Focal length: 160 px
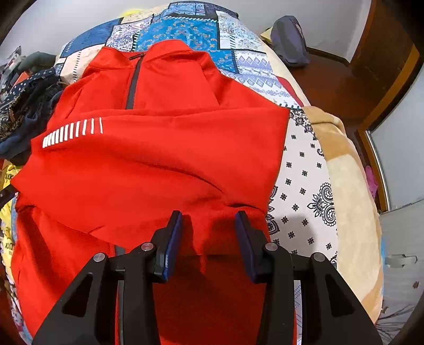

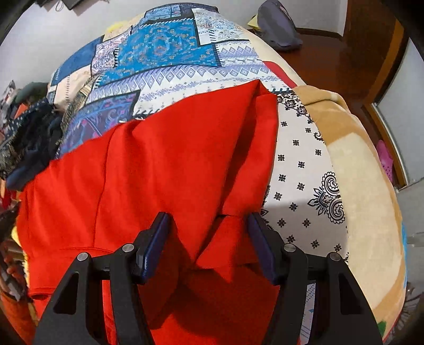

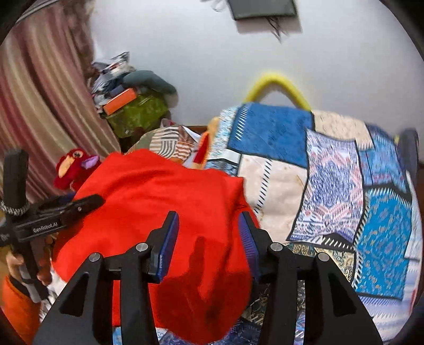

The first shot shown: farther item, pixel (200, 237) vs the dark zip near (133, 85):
dark zip near (133, 85)
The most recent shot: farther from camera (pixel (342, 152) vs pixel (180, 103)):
pixel (180, 103)
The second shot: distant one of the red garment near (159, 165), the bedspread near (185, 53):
bedspread
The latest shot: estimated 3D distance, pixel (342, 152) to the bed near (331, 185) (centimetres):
11.6
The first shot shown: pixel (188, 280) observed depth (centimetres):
10.3
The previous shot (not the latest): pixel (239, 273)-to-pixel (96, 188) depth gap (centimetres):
3.2
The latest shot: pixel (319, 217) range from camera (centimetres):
28.4
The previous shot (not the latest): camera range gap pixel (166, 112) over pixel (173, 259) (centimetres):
3.9
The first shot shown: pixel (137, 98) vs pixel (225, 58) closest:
pixel (137, 98)
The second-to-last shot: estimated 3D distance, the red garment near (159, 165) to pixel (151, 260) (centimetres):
7.0
